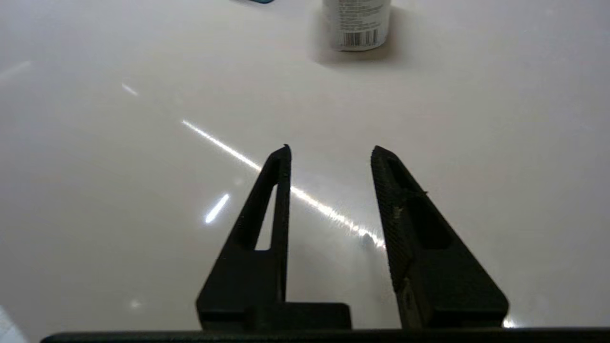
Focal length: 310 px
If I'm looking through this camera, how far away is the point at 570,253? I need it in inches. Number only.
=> 6.4
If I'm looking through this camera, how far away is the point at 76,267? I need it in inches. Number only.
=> 8.2
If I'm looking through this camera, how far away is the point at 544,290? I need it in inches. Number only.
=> 6.2
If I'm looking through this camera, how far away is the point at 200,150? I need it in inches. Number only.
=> 9.2
